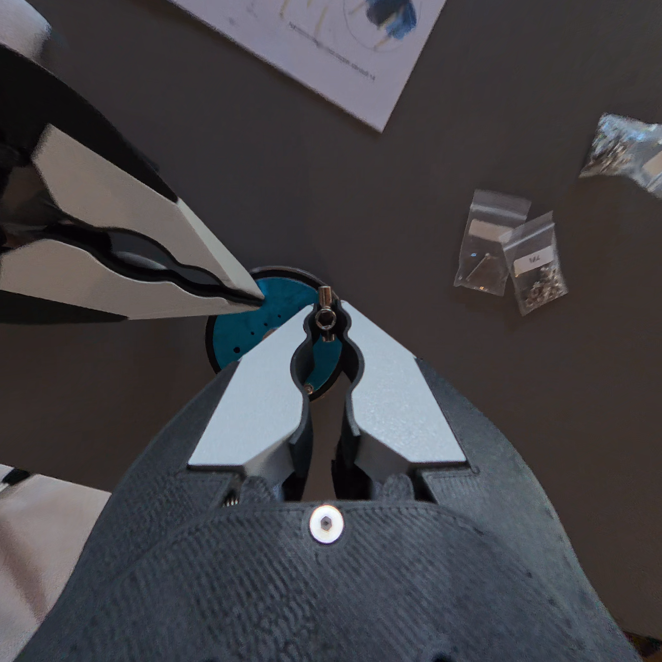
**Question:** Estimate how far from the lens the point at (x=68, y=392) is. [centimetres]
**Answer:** ~20.1 centimetres

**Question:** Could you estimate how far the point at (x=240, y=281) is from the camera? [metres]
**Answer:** ~0.148 metres

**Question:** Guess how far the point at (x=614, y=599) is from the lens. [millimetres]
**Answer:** ~268 millimetres

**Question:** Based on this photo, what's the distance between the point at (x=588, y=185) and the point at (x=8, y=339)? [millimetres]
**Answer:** ~415 millimetres

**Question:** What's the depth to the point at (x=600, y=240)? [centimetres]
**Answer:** ~20.1 centimetres

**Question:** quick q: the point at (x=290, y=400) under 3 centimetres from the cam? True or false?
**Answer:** false

